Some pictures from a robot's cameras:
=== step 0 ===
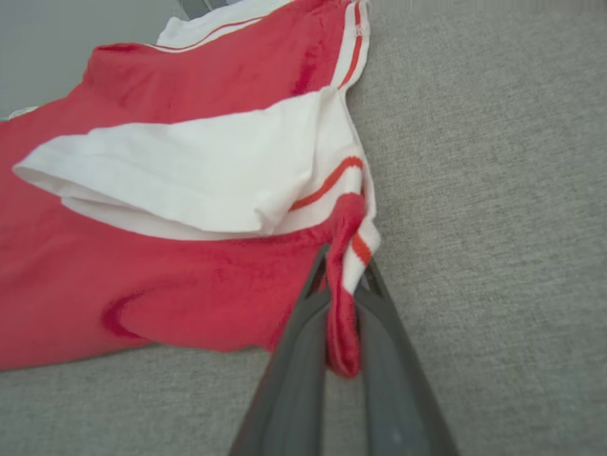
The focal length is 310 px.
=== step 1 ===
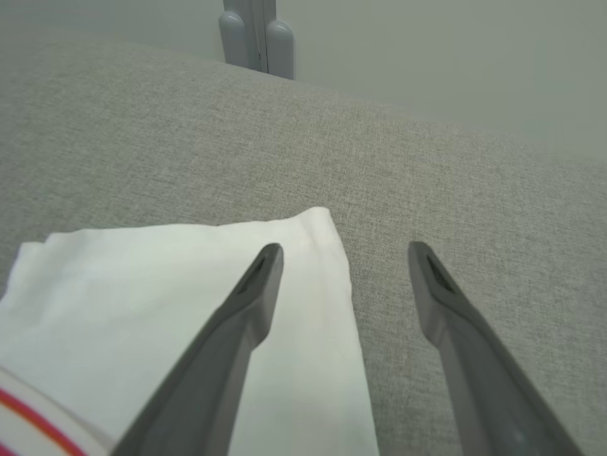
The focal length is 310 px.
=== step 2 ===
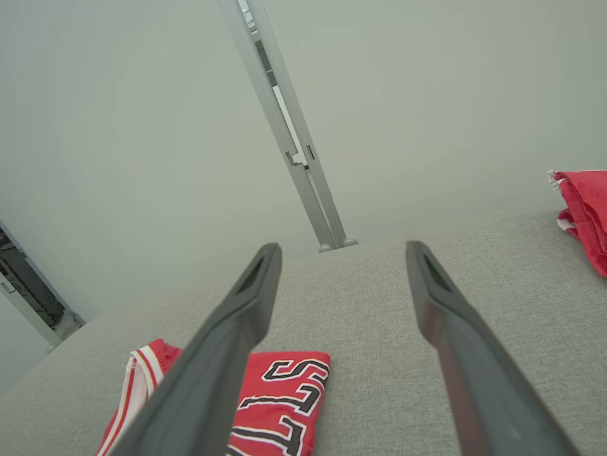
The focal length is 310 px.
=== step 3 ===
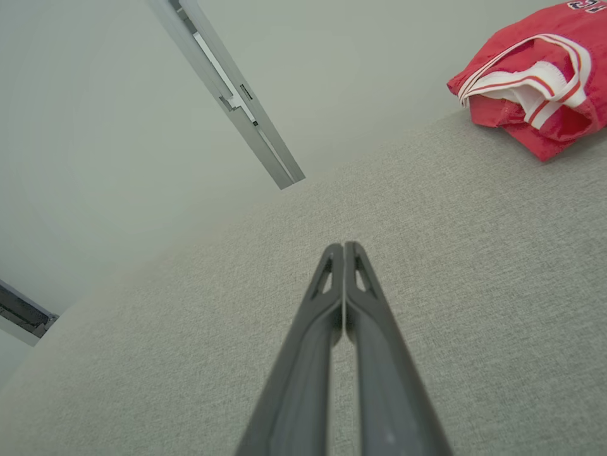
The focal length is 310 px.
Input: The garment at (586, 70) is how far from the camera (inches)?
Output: about 8 inches
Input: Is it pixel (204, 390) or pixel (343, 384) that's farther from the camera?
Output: pixel (204, 390)
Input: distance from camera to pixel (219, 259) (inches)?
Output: about 16 inches
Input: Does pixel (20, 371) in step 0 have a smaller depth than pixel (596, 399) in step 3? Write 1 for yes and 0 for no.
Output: 0
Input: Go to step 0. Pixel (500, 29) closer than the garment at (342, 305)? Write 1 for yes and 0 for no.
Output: 0
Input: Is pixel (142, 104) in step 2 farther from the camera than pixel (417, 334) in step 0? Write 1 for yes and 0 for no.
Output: 1
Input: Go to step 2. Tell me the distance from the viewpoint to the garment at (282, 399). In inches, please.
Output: about 10 inches
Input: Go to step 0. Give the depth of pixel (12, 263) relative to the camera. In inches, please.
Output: about 6 inches
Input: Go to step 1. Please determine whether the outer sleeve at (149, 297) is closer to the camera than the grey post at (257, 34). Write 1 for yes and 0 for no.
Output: 1
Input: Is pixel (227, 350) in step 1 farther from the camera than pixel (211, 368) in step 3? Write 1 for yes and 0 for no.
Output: 0
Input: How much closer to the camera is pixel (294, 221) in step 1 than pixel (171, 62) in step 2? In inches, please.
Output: 23 inches
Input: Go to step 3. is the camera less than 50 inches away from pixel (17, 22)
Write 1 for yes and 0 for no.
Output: 1
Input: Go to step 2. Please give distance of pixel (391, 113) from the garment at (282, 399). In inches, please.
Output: about 24 inches
